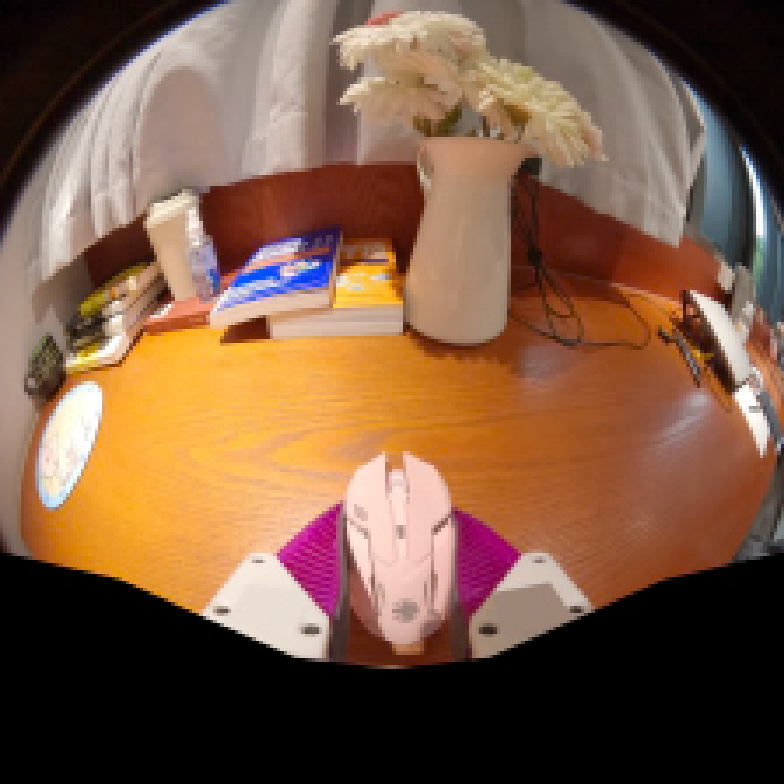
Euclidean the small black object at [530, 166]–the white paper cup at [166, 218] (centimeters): 45.8
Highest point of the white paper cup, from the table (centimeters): 17.6
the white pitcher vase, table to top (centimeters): 20.6
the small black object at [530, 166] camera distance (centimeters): 26.2
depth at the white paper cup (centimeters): 25.7
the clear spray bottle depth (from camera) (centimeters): 31.3
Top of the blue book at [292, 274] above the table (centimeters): 6.3
